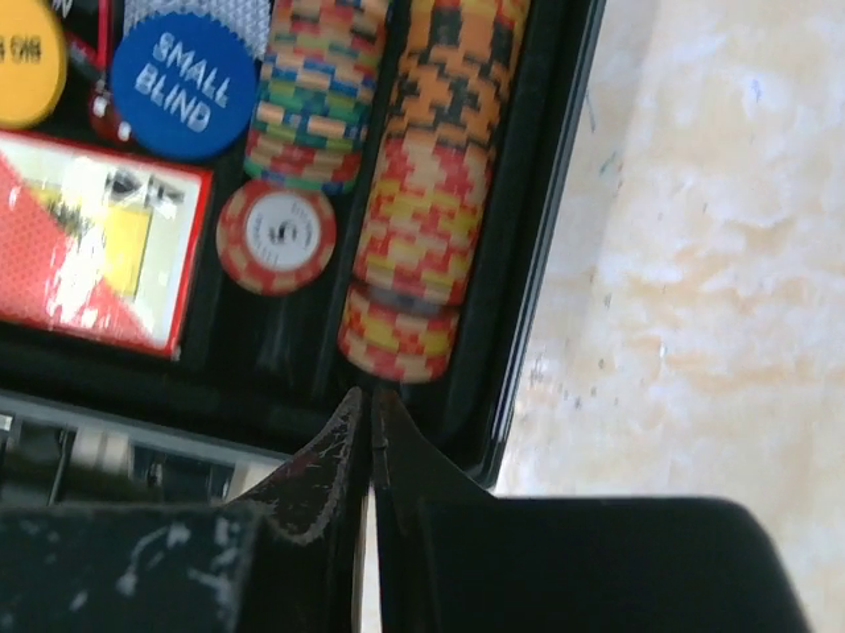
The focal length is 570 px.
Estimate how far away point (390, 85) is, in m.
0.198
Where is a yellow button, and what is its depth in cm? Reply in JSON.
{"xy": [1, 40], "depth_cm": 18.8}
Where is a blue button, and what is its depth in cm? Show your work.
Location: (184, 69)
Edge pixels: (130, 31), (236, 138)
Size in pixels = √((236 − 130)² + (138 − 31)²) = 151 px
True size ≈ 4.9 cm
Distance = focal length × true size / size in pixels = 570 × 4.9 / 151 = 18.5 cm
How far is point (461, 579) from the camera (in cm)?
3.1
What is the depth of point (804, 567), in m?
0.232
